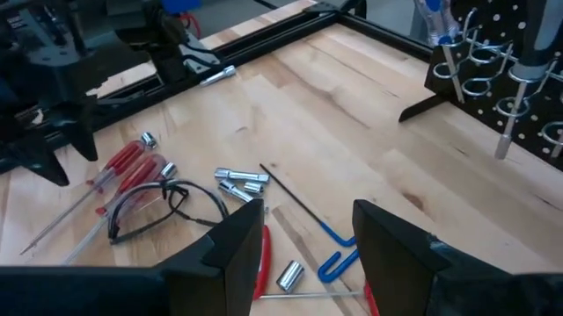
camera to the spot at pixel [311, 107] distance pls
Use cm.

It's roughly 44.5 centimetres from the lens.

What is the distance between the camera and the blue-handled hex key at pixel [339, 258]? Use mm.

I'd estimate 281 millimetres.

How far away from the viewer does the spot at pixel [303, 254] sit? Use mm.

Roughly 289 millimetres from the viewpoint.

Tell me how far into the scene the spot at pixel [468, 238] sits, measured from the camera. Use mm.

Its depth is about 274 millimetres.

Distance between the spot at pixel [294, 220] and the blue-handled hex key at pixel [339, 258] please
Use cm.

approx 6.4 centimetres

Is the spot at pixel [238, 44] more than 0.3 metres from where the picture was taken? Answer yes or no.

yes

